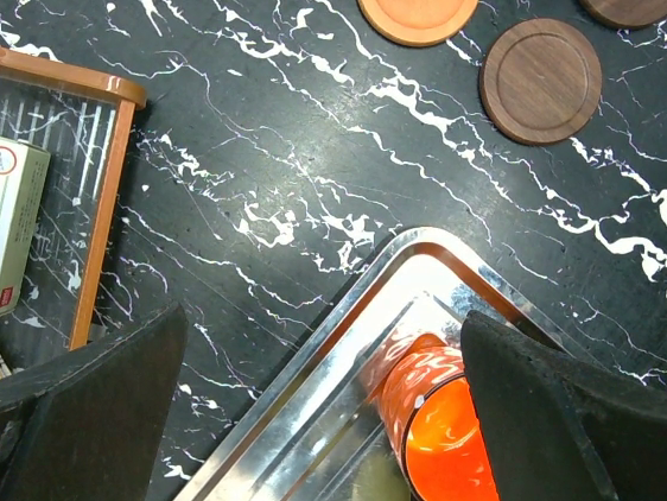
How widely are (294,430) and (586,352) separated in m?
0.225

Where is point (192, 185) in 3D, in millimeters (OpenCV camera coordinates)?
(-99, -46, 328)

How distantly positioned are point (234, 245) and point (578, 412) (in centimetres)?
27.8

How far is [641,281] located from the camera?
13.97 inches

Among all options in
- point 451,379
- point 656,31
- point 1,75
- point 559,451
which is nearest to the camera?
point 559,451

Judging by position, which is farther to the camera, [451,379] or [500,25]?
[500,25]

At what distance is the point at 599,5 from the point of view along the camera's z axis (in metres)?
0.337

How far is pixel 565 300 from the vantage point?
0.351m

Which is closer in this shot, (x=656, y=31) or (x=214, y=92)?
(x=214, y=92)

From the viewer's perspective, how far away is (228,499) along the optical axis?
1.104 ft

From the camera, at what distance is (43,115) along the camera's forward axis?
0.317m

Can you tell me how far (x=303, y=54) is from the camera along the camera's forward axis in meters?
0.330

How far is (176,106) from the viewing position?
32.5cm

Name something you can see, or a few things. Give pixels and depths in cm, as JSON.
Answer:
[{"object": "red-orange cup", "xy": [448, 429], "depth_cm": 32.4}, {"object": "tray", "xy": [347, 365], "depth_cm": 33.9}]

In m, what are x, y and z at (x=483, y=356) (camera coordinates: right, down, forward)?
(0.041, 0.029, 0.126)

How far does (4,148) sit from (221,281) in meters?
0.155

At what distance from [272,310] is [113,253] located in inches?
4.70

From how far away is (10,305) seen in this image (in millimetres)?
302
